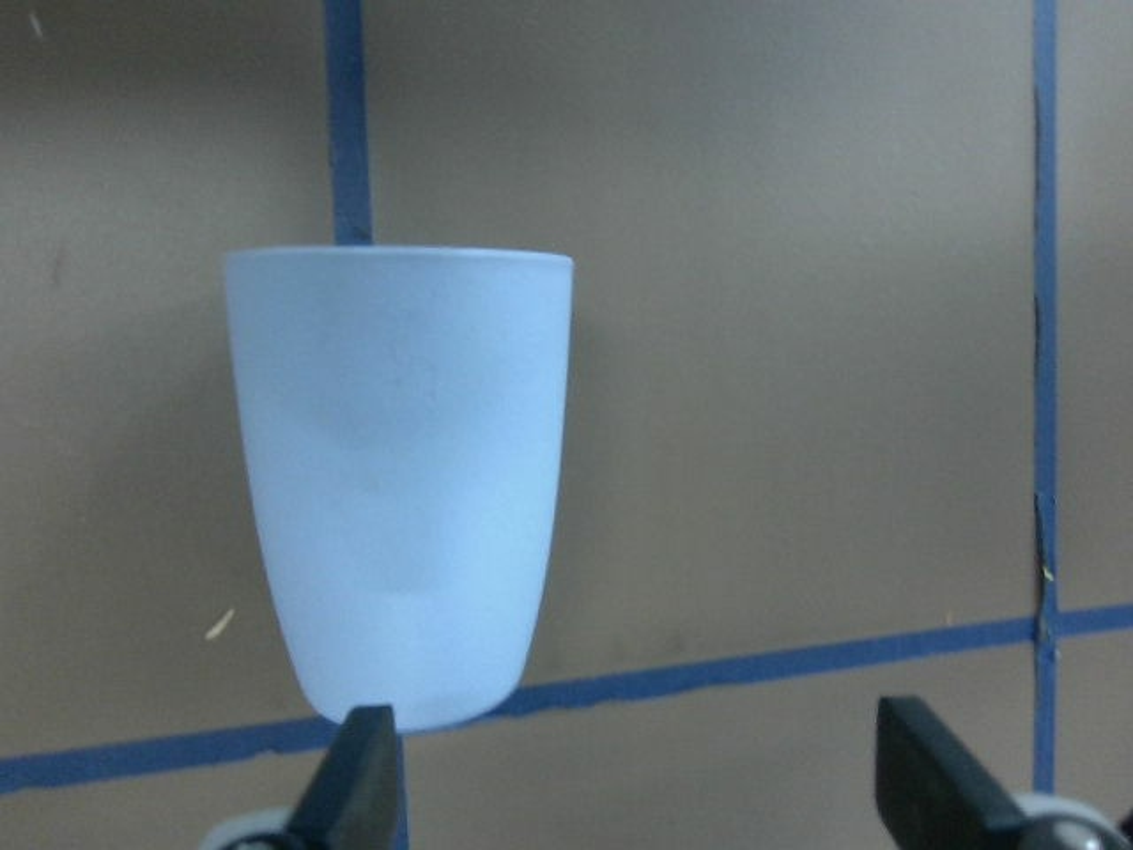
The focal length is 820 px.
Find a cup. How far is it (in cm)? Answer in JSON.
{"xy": [399, 370], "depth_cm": 16.3}
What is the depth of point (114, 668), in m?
0.216
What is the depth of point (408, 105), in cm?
23.0
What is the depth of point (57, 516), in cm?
21.0
